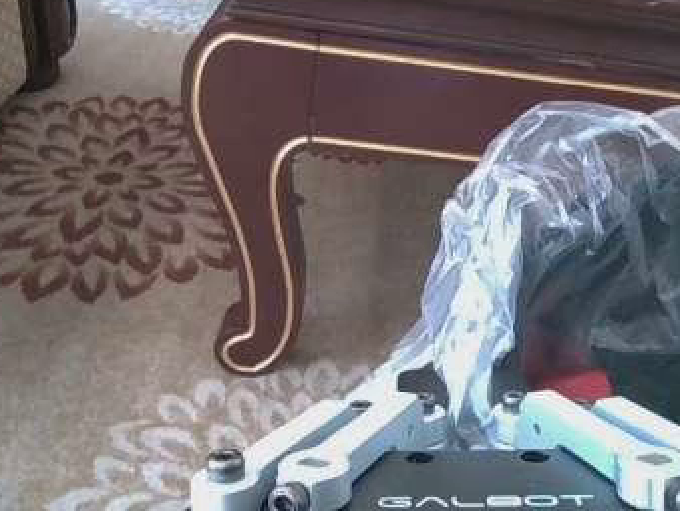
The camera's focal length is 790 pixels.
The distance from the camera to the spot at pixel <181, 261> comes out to 106 cm.
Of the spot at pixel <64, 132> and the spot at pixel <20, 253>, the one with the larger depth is the spot at pixel <64, 132>.
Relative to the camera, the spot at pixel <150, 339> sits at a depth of 94 cm.
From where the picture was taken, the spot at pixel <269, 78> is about 69 cm away.
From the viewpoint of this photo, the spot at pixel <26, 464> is 79 cm away.
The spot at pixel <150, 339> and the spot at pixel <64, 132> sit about 52 cm from each other.
